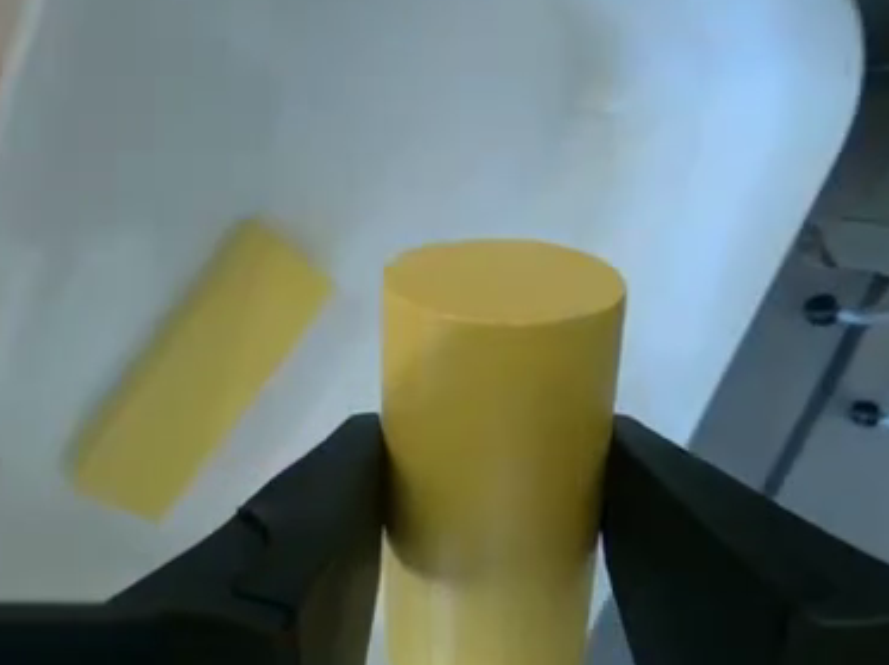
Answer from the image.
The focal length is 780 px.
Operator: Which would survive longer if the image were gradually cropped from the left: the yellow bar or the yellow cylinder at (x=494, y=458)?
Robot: the yellow cylinder
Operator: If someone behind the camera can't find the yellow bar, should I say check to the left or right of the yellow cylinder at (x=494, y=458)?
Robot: left
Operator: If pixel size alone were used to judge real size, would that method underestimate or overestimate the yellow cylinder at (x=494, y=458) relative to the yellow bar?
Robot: overestimate
